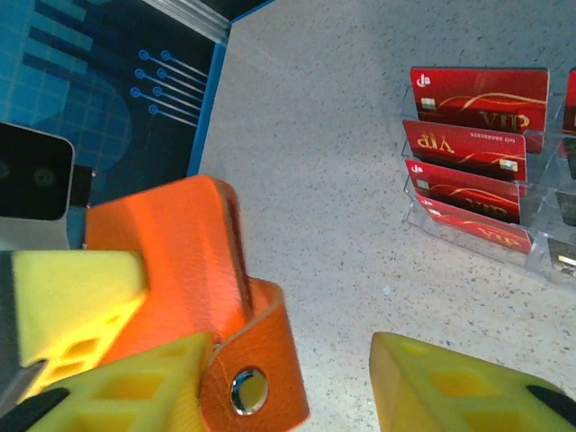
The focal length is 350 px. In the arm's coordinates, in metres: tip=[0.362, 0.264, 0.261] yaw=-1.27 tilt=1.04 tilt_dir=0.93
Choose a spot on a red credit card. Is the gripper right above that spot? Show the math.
Red credit card: pixel (495, 99)
Spot straight below the gripper: (294, 350)
Gap right in the picture: about 0.029 m
Gap up in the picture: about 0.139 m
Picture right, in the arm's axes = (cos(yaw), sin(yaw)) = (cos(-1.27), sin(-1.27)) = (0.296, -0.955)
Picture up, in the arm's axes = (-sin(yaw), cos(yaw)) = (0.955, 0.296)
Move = gap right * picture right + gap up * picture up = 0.029 * (0.296, -0.955) + 0.139 * (0.955, 0.296) = (0.141, 0.013) m
Goal = tip + move = (0.362, 0.264) + (0.141, 0.013) = (0.503, 0.277) m
Length of the move = sqrt(0.141^2 + 0.013^2) = 0.142 m
Lined up (within 0.02 m)? 0.142 >= 0.02, so no
